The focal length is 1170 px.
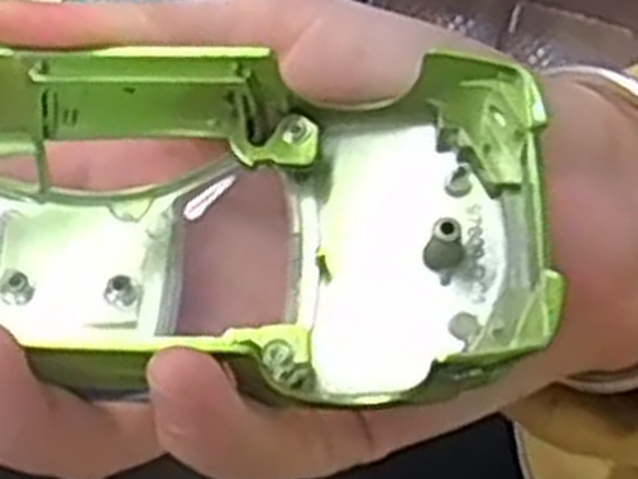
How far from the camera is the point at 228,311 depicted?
204mm

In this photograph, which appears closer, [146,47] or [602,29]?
[146,47]

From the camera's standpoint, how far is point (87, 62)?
0.597ft

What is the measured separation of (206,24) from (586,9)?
1.927 feet

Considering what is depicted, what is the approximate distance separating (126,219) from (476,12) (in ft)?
1.846

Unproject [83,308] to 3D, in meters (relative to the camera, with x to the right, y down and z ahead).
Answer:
(-0.040, 0.012, 0.198)

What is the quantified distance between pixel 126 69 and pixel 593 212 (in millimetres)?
80

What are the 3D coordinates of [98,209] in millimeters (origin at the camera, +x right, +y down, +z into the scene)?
(-39, -5, 204)

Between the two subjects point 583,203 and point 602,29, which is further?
point 602,29

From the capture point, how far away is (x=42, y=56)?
18.1 centimetres

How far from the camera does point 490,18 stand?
2.409ft

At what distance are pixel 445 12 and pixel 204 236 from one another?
55.1 cm

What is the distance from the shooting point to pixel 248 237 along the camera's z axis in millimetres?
209

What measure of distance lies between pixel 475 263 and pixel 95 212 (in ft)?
0.222

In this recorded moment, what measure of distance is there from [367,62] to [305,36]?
0.43 inches

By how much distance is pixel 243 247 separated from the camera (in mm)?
209

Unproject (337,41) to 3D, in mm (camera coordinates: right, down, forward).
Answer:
(3, -32, 191)

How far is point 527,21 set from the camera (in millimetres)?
743

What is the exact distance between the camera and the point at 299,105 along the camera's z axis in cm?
19.1

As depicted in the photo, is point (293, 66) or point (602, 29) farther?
point (602, 29)

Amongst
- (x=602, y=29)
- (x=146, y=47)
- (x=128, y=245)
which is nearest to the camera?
(x=146, y=47)

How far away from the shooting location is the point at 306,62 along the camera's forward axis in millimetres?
190

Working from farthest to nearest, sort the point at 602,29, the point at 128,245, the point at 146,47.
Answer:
the point at 602,29 → the point at 128,245 → the point at 146,47
